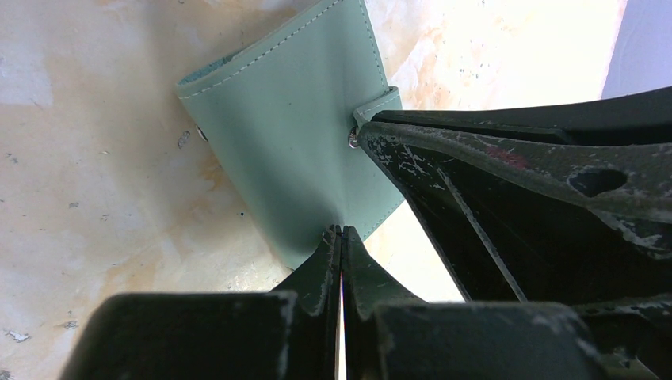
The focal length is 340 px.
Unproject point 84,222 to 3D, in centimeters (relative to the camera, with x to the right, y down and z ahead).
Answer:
(-7.5, 0.9, 9.8)

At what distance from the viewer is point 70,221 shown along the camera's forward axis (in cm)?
9.6

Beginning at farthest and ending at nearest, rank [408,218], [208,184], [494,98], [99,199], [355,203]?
[494,98]
[408,218]
[355,203]
[208,184]
[99,199]

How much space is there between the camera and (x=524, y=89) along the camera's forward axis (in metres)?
0.28

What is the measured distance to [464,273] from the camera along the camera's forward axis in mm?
116

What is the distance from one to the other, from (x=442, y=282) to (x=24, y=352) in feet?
0.83

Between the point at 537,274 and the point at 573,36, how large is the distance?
32.0 cm

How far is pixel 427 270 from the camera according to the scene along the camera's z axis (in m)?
0.25

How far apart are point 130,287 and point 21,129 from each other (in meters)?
0.06

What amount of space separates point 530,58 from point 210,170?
0.862ft

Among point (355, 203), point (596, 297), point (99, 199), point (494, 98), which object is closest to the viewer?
point (596, 297)

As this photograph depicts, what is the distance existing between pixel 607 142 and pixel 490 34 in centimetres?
16.9

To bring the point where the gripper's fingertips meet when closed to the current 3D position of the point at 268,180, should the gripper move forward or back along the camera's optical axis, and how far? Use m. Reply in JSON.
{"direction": "back", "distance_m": 0.028}

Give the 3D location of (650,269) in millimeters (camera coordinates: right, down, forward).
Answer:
(63, 16, 70)

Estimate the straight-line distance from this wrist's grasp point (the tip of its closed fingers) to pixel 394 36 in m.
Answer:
0.10

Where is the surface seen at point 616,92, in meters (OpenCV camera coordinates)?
(0.382, -0.136, 0.469)

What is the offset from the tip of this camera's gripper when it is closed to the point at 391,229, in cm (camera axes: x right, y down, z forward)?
(3.0, 0.4, 5.8)

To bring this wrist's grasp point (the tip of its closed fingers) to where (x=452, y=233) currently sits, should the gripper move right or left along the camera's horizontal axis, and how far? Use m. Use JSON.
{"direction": "right", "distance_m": 0.039}

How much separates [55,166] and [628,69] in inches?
24.20

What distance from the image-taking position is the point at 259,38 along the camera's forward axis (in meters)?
0.12

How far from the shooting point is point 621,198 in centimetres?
6.2

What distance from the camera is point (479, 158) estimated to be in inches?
3.55

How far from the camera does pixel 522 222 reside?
96 mm

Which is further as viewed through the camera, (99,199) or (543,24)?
(543,24)

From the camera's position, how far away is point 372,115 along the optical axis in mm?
139

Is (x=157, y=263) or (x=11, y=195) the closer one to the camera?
(x=11, y=195)
